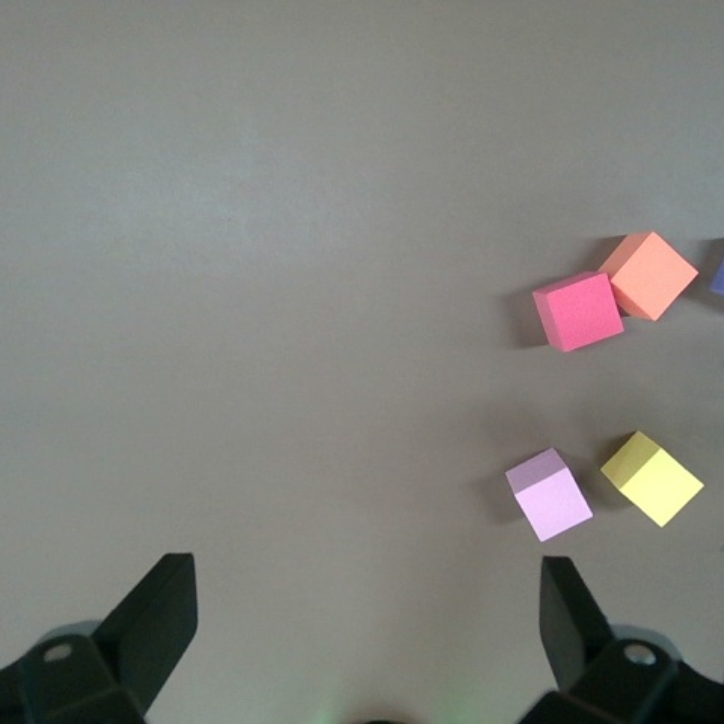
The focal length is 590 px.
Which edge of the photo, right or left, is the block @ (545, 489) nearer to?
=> right
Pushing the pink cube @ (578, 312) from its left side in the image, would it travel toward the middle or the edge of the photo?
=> the edge
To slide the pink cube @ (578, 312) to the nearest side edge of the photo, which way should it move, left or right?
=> right
